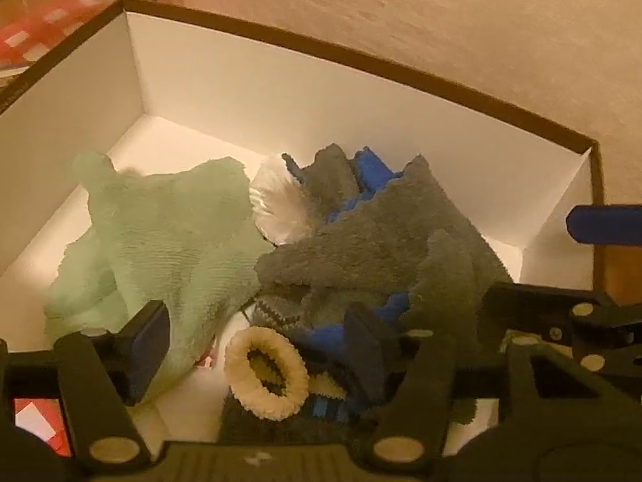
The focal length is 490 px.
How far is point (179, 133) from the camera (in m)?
0.40
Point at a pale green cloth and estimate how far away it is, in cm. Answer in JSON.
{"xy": [180, 241], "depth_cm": 28.1}
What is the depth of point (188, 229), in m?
0.29
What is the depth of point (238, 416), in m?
0.24
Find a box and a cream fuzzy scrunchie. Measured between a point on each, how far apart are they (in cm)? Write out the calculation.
Box: at (163, 88), depth ≈ 38.6 cm
Cream fuzzy scrunchie: at (253, 396), depth ≈ 23.0 cm
Gap in the image plane ≈ 20.3 cm
Depth gap = 38.6 − 23.0 = 15.6 cm
Total distance = √(gap in the image plane² + depth gap²) = √(20.3² + 15.6²) = 25.6 cm
